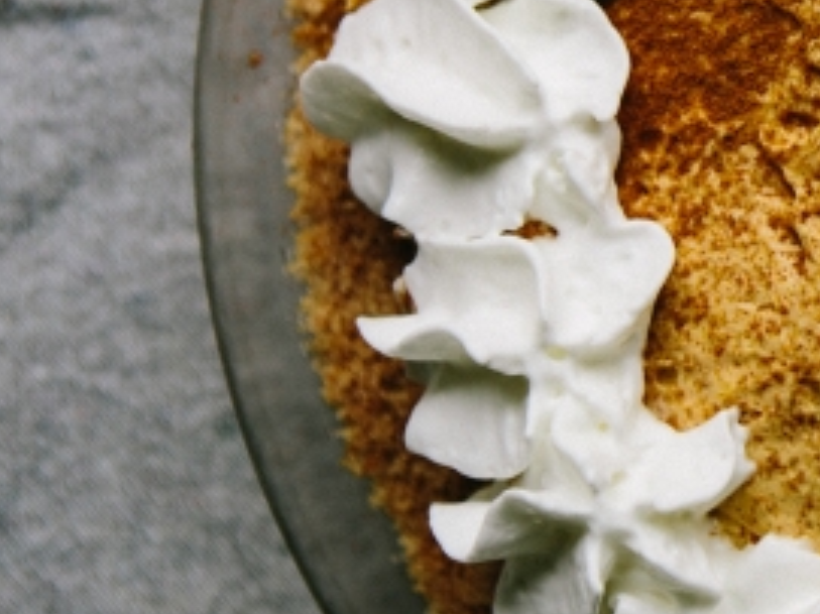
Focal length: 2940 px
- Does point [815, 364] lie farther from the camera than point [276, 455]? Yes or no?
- no
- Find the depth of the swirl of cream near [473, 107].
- 38.1 centimeters
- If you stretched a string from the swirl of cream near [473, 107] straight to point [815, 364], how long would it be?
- 5.5 centimeters
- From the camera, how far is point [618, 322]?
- 37.6 centimeters
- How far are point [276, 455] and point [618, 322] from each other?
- 8.5 centimeters
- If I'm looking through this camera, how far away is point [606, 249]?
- 37.9 centimeters
